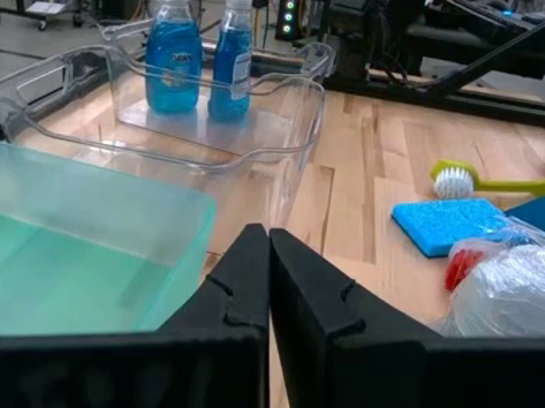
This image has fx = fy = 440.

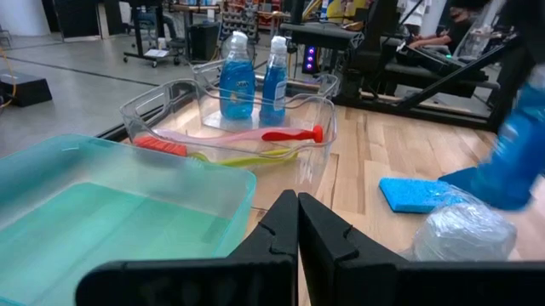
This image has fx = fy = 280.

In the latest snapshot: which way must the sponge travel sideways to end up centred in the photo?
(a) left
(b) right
(a) left
